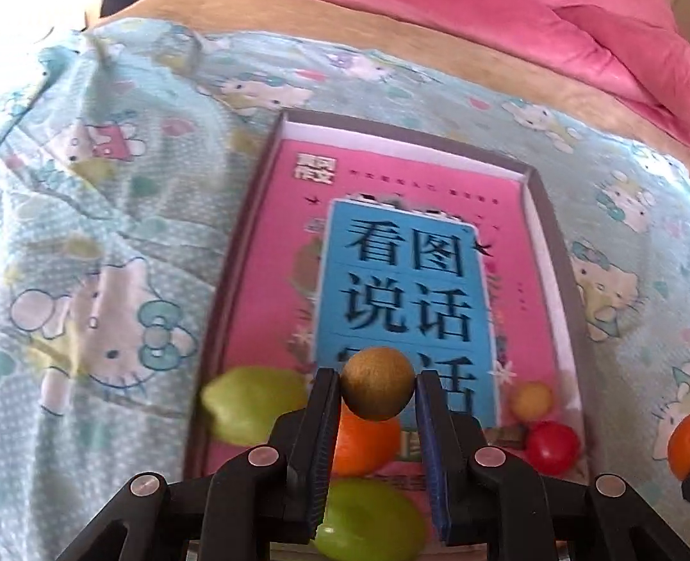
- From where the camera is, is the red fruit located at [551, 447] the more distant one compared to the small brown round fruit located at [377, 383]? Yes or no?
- yes
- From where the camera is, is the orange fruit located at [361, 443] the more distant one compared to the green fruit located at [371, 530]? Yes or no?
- yes
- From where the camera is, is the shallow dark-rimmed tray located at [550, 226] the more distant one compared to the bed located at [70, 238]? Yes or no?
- yes
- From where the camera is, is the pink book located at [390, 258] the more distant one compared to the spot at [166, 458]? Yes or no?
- yes
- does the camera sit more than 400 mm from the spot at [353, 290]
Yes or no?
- no
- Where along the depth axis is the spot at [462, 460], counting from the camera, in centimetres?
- 8 cm
